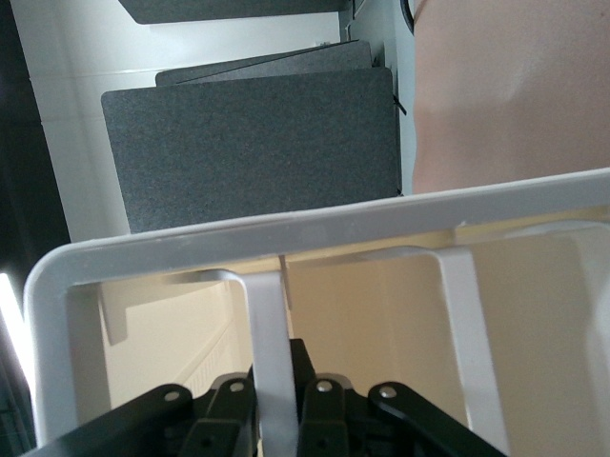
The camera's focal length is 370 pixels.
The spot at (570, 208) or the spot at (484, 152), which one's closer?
the spot at (570, 208)
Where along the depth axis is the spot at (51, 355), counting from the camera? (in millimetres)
approx. 109 mm
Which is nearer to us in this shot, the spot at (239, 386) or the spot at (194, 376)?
the spot at (239, 386)
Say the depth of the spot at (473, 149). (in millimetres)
approx. 396 mm
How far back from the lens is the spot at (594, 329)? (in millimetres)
approx. 157 mm
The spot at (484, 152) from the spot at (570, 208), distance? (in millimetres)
approx. 274 mm
